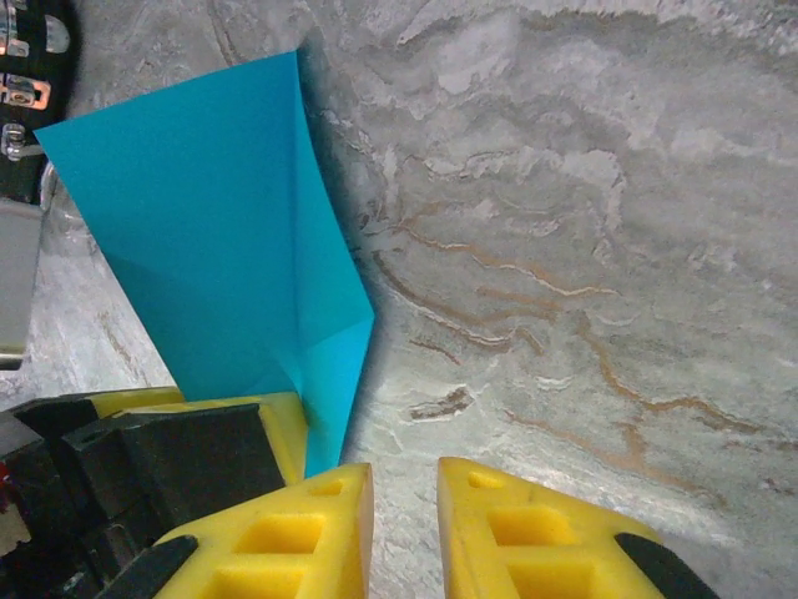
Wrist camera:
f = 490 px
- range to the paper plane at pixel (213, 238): 16.5 centimetres
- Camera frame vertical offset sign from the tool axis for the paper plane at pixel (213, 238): Up
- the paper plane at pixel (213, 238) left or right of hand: Left
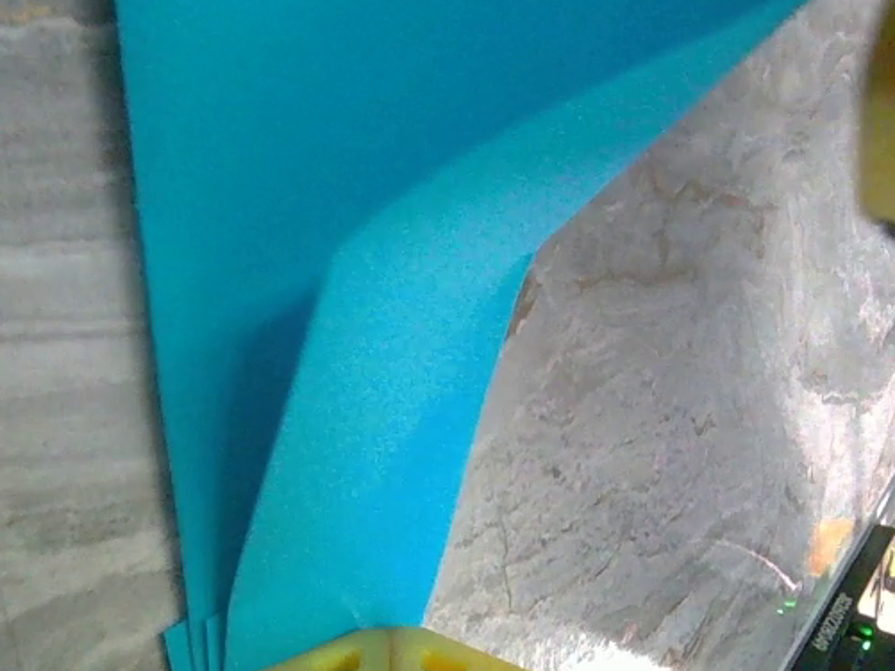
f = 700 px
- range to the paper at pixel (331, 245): 7.2 centimetres
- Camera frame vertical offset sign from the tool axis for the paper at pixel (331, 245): Up
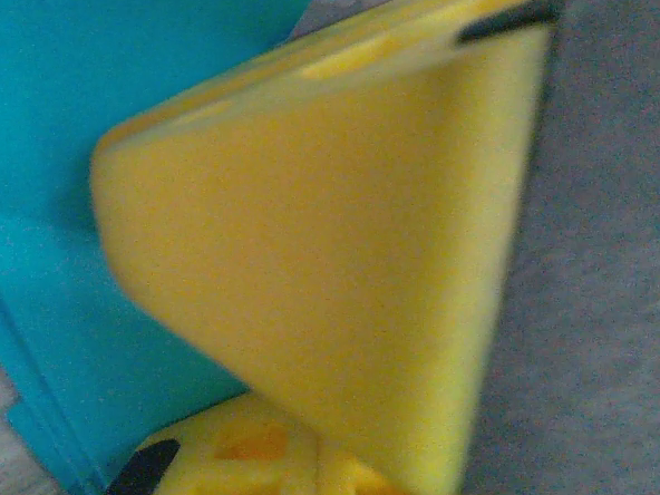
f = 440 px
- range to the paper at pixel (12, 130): 4.7 centimetres
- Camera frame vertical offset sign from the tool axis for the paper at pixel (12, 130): Up
